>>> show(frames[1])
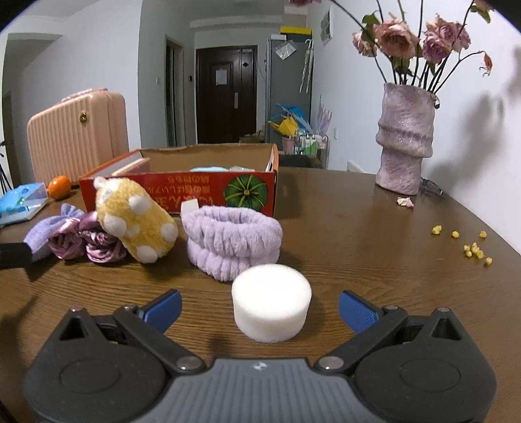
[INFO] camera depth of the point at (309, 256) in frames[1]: 270 mm
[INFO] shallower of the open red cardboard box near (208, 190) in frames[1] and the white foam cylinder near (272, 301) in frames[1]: the white foam cylinder
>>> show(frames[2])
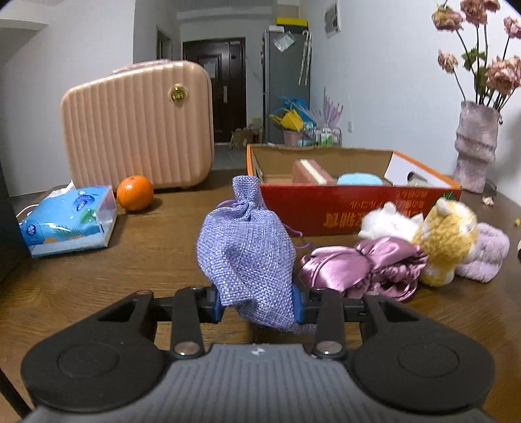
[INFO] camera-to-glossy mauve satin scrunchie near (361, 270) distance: 173 mm
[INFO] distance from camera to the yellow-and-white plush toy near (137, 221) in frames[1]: 203 mm
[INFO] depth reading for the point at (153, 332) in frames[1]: 70 mm
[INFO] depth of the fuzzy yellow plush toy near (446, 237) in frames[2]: 155 mm
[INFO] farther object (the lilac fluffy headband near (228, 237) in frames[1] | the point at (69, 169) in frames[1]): the point at (69, 169) in frames[1]
